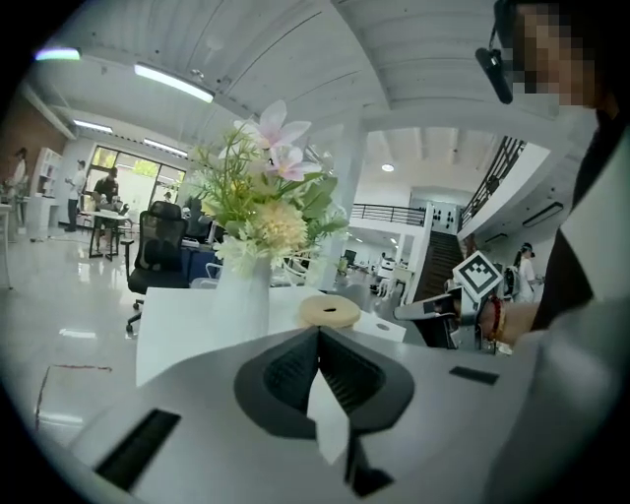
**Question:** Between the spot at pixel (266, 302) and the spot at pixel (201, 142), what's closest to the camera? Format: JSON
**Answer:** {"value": "spot at pixel (266, 302)"}

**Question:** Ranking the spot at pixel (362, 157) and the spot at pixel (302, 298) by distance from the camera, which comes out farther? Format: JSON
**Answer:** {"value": "spot at pixel (362, 157)"}

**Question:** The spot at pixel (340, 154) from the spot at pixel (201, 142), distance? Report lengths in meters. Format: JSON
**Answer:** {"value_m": 3.70}

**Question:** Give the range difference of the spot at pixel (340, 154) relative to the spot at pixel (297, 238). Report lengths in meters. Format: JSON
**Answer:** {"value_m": 1.32}

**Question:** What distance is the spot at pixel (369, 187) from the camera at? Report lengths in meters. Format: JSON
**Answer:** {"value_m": 6.55}

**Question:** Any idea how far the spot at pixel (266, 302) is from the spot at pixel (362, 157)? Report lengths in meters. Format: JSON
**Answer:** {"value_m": 1.92}

